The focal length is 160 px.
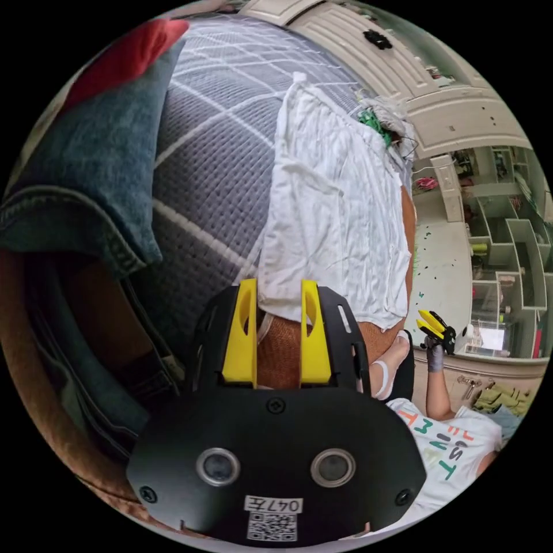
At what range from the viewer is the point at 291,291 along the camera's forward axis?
0.936 feet

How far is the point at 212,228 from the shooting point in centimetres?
22.5

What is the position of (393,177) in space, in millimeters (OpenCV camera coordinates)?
(669, -611, 685)

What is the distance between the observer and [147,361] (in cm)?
13.6

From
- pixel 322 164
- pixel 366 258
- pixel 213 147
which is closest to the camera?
pixel 213 147

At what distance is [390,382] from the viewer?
18.93 inches

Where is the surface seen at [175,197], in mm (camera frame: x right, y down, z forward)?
(-155, -127, 194)

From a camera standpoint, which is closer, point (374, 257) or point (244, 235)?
point (244, 235)

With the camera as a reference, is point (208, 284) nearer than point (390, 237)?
Yes

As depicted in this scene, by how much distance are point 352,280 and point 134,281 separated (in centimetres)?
46.7

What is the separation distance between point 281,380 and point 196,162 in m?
0.437

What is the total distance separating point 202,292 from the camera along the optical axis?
21.7 cm

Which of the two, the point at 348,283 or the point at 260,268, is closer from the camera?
the point at 260,268

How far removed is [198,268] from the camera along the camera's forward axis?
21.3cm

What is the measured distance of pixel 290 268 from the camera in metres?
0.288

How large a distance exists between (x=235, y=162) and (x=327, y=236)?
0.804 feet

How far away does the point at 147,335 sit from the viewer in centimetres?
14.7

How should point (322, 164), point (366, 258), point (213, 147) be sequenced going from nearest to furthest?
point (213, 147) → point (322, 164) → point (366, 258)

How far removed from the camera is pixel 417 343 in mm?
1427

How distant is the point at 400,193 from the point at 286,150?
848 mm

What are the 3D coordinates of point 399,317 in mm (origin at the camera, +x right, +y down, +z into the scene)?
(553, 162, 608)

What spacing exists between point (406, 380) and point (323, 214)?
0.867m

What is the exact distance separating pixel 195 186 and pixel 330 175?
348 mm
